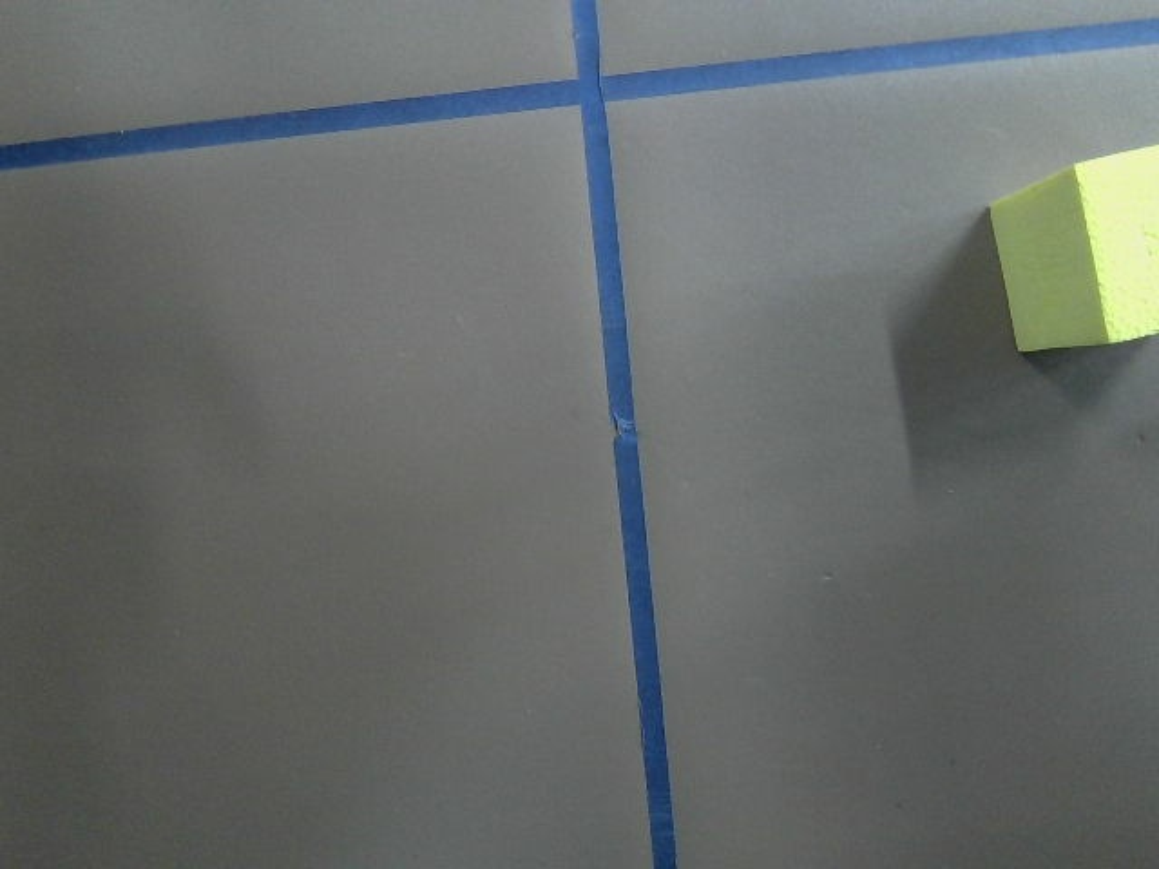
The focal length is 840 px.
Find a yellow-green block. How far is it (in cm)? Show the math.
Pixel: (1076, 234)
Edge pixels: (1071, 166), (1106, 342)
Span in the image = sqrt((1106 - 1071)^2 + (342 - 166)^2) = 179 px
Physical span ≈ 5.8 cm
Distance from the camera = focal length * physical span / span in the image = 840 * 5.8 / 179 = 27.2 cm
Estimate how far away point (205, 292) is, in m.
0.336
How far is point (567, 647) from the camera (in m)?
0.345
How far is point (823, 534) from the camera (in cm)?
34.1
